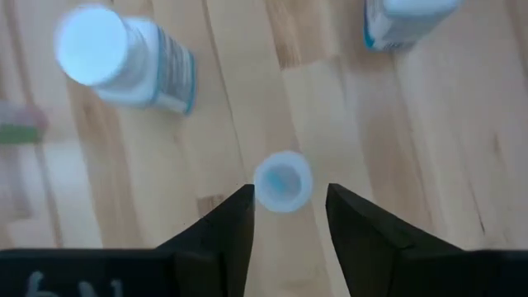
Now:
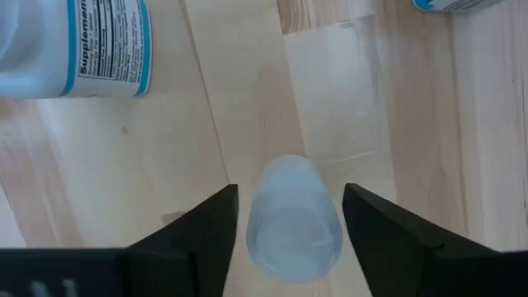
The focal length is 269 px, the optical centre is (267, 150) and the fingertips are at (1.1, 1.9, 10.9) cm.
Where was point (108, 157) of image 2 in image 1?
[162, 156]
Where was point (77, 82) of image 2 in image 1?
[159, 97]
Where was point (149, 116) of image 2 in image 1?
[191, 127]
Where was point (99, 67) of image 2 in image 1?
[169, 90]
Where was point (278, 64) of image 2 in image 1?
[278, 89]
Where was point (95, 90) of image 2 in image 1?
[166, 104]
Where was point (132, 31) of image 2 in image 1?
[186, 72]
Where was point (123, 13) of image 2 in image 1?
[182, 61]
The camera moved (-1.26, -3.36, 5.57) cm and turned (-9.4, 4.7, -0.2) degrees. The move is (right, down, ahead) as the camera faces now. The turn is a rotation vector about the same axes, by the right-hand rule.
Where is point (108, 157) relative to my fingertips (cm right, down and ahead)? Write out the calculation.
Same point in image 1: (162, 156)
Lens distortion: small
With the camera's turn undone = (162, 156) rotated by (9.4, -4.7, 0.2) degrees = (134, 111)
Shift in y = 111 − 157 = -46 px
Pixels from centre = 111 − 150 = -39 px
Depth = (focal length × move down − pixels from centre × move ahead) / shift = (269 × (-3.36) − (-39) × 5.57) / (-46) = (-903.84 − (-217.23)) / (-46) = -686.61 / (-46) = 14.9 cm
Right of the camera = (x − centre x) × depth / focal length = (108 − 267) × 14.9 / 269 = -8.8 cm
Down from the camera = (y − centre y) × depth / focal length = (157 − 150) × 14.9 / 269 = 0.4 cm
Offset = (right, down, depth) − fingertips = (-8.8, 0.4, 14.9) − (1.1, 1.9, 10.9) = (-9.9, -1.5, 4.0) cm
Would closing now pinch that exact spot? no
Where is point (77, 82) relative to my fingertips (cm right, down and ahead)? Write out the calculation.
Same point in image 1: (159, 97)
Lens distortion: small
With the camera's turn undone = (159, 97) rotated by (9.4, -4.7, 0.2) degrees = (127, 46)
Shift in x = 127 − 77 = 50 px
Pixels from centre = 127 − 267 = -140 px
Depth = (focal length × move right − pixels from centre × move ahead) / shift = (269 × (-1.26) − (-140) × 5.57) / 50 = (-338.94 − (-779.8)) / 50 = 440.86 / 50 = 8.8 cm
Right of the camera = (x − centre x) × depth / focal length = (77 − 267) × 8.8 / 269 = -6.2 cm
Down from the camera = (y − centre y) × depth / focal length = (82 − 150) × 8.8 / 269 = -2.2 cm
Offset = (right, down, depth) − fingertips = (-6.2, -2.2, 8.8) − (1.1, 1.9, 10.9) = (-7.3, -4.1, -2.1) cm
Would closing now pinch that exact spot? no
